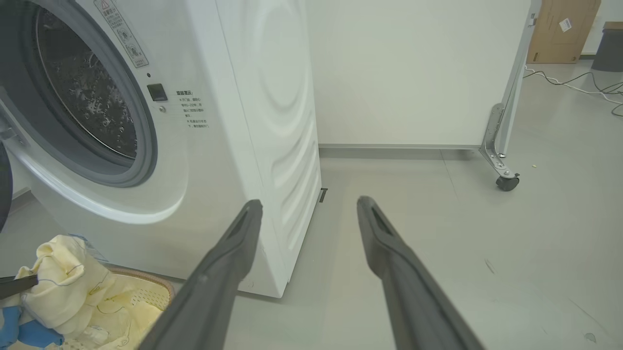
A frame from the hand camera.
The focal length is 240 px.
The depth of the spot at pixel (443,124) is ninety centimetres.
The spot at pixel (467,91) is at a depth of eighty-one centimetres.
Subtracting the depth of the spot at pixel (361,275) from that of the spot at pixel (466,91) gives twenty-three centimetres.
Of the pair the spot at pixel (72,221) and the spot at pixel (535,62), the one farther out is the spot at pixel (535,62).
